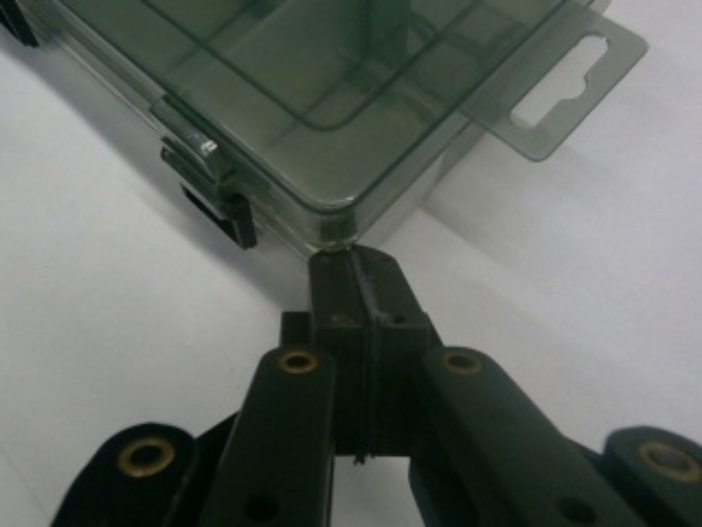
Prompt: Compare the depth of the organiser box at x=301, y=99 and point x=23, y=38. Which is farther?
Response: Point x=23, y=38.

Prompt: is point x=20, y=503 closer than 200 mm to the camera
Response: Yes.

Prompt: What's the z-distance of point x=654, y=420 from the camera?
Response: Approximately 120 mm.

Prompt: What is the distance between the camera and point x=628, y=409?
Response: Approximately 121 mm.

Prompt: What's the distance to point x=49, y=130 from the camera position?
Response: Approximately 153 mm.

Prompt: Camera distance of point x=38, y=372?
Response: Approximately 125 mm.

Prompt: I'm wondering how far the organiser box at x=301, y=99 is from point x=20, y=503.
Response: Approximately 121 mm.

